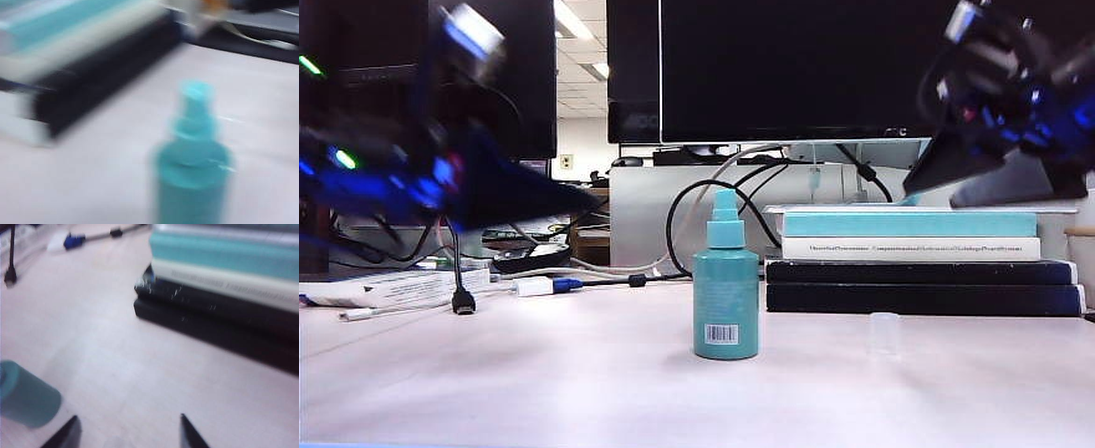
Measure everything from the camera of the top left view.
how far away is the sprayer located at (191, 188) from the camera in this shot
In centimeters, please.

18 cm.

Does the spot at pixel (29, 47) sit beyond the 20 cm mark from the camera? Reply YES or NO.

YES.

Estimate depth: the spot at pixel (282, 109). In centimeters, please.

37 cm.

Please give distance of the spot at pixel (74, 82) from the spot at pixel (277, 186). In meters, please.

0.21 m.

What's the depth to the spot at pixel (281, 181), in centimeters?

28 cm.

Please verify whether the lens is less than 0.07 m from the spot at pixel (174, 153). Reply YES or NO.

NO.

